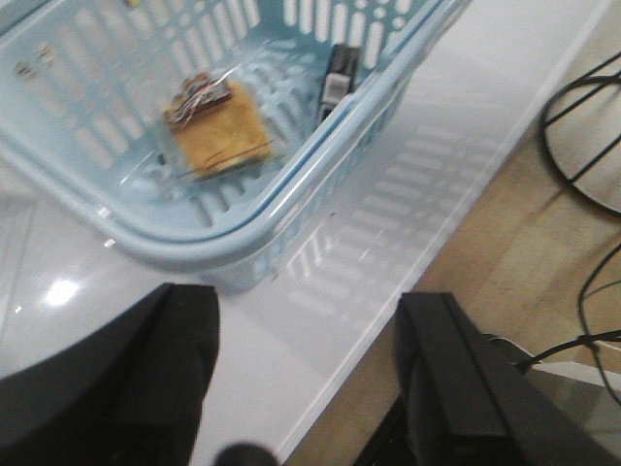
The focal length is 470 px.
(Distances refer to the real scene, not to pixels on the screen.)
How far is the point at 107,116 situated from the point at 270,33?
200 millimetres

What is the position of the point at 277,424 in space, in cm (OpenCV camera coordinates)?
(-2.6, 16.0, 36.0)

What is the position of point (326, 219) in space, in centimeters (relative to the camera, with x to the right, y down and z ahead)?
(1.4, 0.8, 43.0)

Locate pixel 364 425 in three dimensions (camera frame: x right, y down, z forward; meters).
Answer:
(0.120, 0.484, 1.084)

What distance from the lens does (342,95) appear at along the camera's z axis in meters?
0.410

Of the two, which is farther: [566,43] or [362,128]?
[566,43]

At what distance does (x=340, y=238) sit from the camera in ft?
1.386

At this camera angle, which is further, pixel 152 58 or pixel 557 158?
pixel 557 158

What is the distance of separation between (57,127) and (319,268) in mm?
232

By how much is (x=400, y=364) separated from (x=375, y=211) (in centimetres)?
33.1

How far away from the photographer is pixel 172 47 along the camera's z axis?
1.350ft

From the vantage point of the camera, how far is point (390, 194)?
0.440 meters

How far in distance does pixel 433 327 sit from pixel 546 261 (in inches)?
51.88

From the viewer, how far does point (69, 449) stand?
6.6 centimetres

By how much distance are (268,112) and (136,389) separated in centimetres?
41.3

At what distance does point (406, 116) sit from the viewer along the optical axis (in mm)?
476

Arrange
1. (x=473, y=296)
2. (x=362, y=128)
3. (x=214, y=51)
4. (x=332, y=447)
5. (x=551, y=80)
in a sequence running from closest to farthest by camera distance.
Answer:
(x=362, y=128) → (x=214, y=51) → (x=551, y=80) → (x=332, y=447) → (x=473, y=296)

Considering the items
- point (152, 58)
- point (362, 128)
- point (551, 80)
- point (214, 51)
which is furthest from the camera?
point (551, 80)

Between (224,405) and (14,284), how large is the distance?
21.0 cm

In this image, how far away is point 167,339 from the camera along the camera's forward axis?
0.094 m

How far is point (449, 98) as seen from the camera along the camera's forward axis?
19.08 inches

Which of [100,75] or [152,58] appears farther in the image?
[152,58]

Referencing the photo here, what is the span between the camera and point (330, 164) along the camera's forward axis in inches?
9.85
